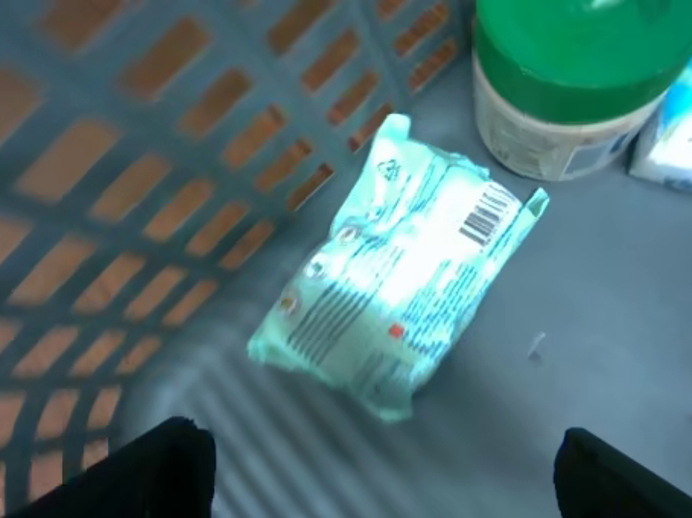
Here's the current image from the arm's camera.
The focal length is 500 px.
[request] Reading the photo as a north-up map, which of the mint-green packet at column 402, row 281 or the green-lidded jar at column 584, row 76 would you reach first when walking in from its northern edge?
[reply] the green-lidded jar
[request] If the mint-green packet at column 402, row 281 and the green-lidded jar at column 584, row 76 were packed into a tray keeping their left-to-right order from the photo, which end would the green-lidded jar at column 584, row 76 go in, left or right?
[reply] right
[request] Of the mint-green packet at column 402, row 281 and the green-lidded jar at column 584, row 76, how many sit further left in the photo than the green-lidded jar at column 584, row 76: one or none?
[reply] one
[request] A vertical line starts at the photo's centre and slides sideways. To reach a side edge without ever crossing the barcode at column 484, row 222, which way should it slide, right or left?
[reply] left
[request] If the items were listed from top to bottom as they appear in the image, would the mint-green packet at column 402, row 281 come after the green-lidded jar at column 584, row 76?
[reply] yes
